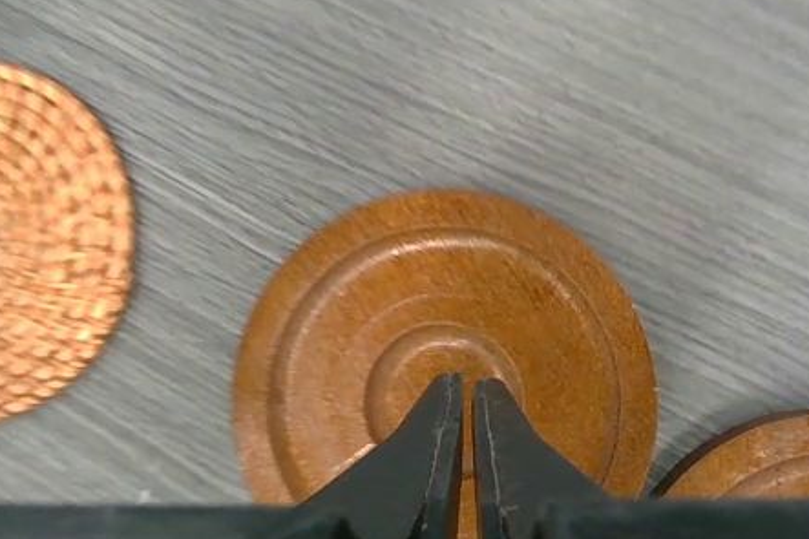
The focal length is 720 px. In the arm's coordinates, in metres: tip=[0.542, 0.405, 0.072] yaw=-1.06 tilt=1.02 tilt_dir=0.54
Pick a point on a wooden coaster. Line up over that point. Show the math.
Wooden coaster: pixel (532, 318)
Going straight down, the gripper lands at: (478, 396)
Gap right in the image ≈ 0.014 m
Gap up in the image ≈ 0.019 m
Image right, in the arm's axes = (cos(yaw), sin(yaw)) = (cos(-1.06), sin(-1.06)) = (0.489, -0.872)
Image up, in the arm's axes = (-sin(yaw), cos(yaw)) = (0.872, 0.489)
Move = gap right * image right + gap up * image up = 0.014 * (0.489, -0.872) + 0.019 * (0.872, 0.489) = (0.023, -0.003) m
New position = tip + move = (0.542, 0.405) + (0.023, -0.003) = (0.565, 0.402) m
Distance to move = sqrt(0.023^2 + (-0.003)^2) = 0.023 m
Lined up to begin with (within 0.02 m)? 0.023 >= 0.02, so no
